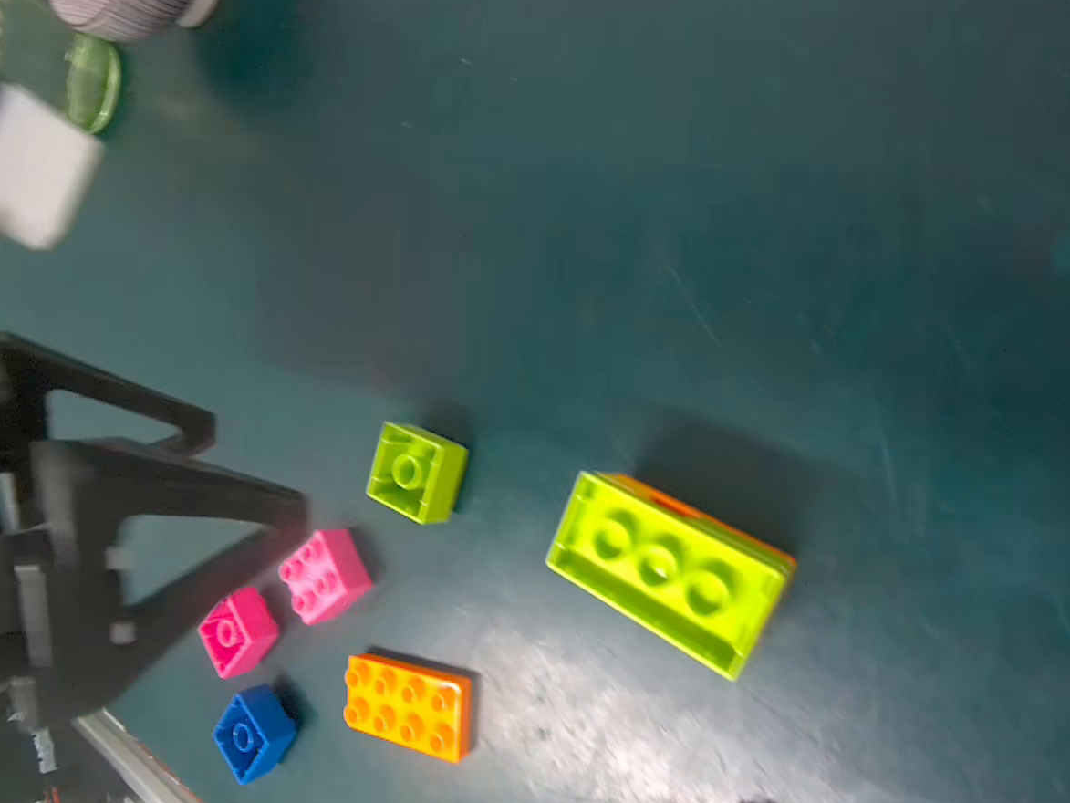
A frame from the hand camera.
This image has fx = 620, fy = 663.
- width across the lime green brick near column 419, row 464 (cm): 4.0
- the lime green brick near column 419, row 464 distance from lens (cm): 26.7
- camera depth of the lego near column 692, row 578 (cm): 18.6
